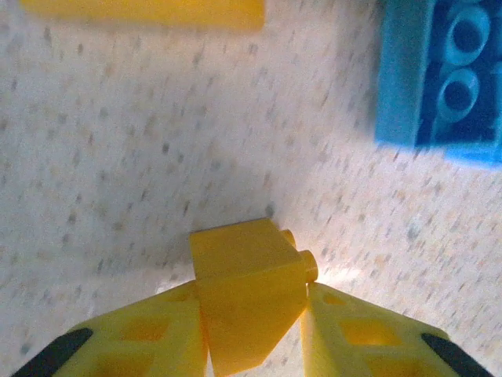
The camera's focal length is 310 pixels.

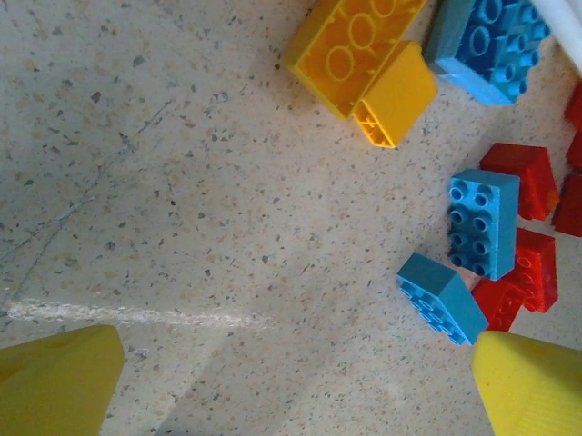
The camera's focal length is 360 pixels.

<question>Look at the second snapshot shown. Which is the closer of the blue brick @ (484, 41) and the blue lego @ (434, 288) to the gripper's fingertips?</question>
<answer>blue lego</answer>
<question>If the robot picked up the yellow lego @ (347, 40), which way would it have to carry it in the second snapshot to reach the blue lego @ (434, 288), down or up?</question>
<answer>down</answer>
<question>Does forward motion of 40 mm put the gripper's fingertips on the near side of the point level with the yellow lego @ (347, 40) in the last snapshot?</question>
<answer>Yes.</answer>
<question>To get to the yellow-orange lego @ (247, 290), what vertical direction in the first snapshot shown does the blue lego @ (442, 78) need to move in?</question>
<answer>down</answer>
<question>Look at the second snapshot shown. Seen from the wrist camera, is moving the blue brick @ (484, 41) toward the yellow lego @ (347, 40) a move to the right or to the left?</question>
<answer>left</answer>
